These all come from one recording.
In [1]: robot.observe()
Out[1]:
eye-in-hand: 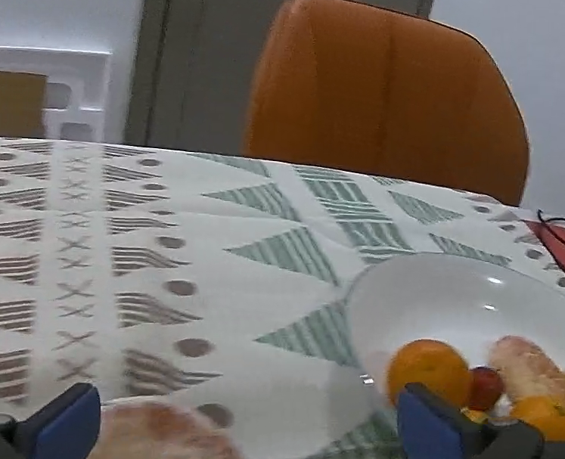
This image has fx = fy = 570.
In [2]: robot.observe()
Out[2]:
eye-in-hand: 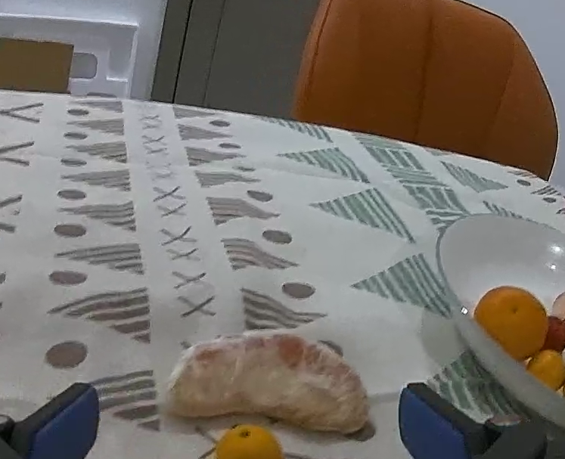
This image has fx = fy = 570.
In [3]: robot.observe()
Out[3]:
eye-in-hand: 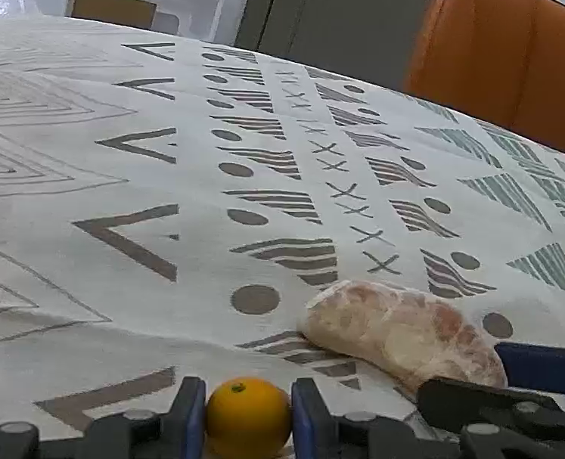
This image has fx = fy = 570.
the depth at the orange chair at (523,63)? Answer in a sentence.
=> The distance from the camera to the orange chair at (523,63) is 77.5 cm.
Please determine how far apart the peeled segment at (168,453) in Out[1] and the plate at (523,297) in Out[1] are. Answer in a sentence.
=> The 3D distance between the peeled segment at (168,453) in Out[1] and the plate at (523,297) in Out[1] comes to 25.9 cm.
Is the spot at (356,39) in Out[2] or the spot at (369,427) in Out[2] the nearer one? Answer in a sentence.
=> Between the spot at (369,427) in Out[2] and the spot at (356,39) in Out[2], the nearer to the camera turns out to be the spot at (369,427) in Out[2].
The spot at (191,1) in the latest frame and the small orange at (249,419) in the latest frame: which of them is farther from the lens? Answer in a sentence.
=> From the camera's viewpoint, the farther of the spot at (191,1) in the latest frame and the small orange at (249,419) in the latest frame is the spot at (191,1) in the latest frame.
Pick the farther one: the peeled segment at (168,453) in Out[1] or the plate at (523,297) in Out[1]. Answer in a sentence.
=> Depth comparison of the peeled segment at (168,453) in Out[1] and the plate at (523,297) in Out[1]: the farther is the plate.
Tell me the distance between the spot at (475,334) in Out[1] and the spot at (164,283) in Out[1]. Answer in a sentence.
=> The spot at (164,283) in Out[1] lies at a distance from the spot at (475,334) in Out[1] of about 19.8 cm.
